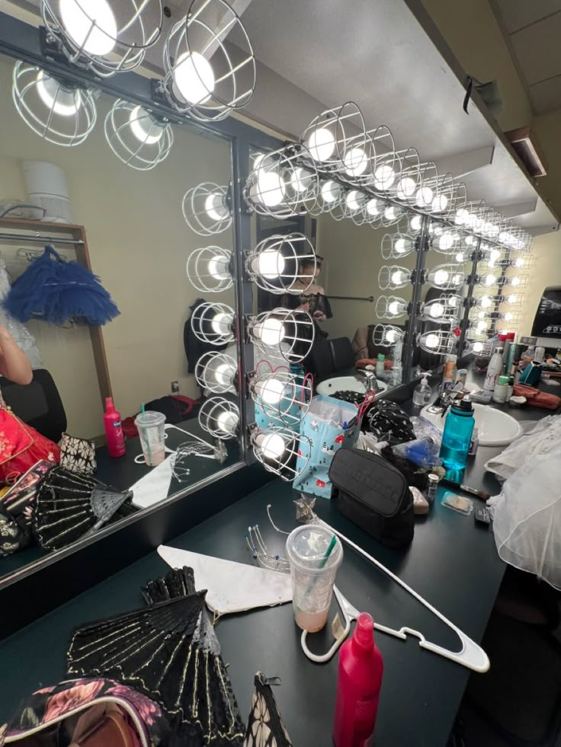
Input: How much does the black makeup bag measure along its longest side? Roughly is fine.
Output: 24 cm
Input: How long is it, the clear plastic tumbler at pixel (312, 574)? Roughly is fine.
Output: 18 cm
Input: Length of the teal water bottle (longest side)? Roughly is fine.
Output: 19 cm
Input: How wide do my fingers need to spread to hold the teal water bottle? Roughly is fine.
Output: 8 cm
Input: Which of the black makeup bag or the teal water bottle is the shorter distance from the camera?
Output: The black makeup bag
